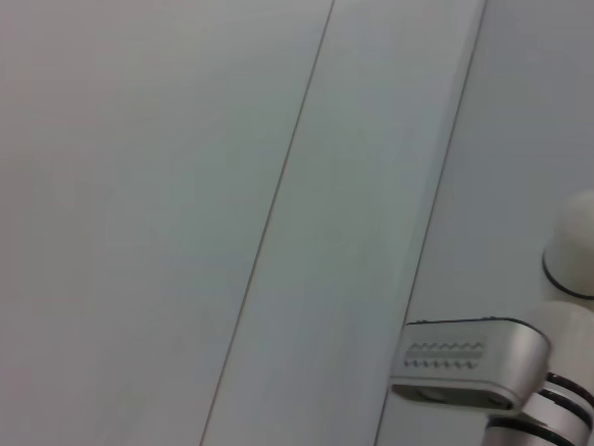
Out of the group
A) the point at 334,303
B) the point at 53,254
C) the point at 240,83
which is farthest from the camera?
the point at 334,303

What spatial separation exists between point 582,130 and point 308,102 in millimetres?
426

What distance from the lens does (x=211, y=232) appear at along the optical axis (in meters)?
0.589

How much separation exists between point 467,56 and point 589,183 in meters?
0.280

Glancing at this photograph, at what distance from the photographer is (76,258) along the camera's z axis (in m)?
0.479

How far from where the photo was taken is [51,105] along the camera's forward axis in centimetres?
44.9

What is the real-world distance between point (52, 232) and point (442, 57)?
0.655 metres

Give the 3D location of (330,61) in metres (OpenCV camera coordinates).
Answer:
(0.037, -0.183, 0.706)

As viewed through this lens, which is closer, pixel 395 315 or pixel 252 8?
pixel 252 8

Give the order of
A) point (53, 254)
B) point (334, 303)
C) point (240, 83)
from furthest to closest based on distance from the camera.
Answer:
1. point (334, 303)
2. point (240, 83)
3. point (53, 254)

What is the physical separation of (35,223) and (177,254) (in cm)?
13.9

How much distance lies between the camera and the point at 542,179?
884mm

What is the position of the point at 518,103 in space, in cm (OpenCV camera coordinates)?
(32.9, -17.8, 93.7)

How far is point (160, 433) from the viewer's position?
0.572m

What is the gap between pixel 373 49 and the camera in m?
0.773

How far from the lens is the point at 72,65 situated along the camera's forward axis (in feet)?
1.504

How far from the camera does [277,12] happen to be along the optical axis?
626mm

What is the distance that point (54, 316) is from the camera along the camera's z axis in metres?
0.470

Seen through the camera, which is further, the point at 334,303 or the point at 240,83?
the point at 334,303

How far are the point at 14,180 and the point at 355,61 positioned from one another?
0.441 metres

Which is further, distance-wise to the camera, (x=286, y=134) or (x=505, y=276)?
(x=505, y=276)

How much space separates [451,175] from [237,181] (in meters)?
0.457

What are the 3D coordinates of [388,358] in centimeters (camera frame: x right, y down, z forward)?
(13.2, 19.6, 90.2)
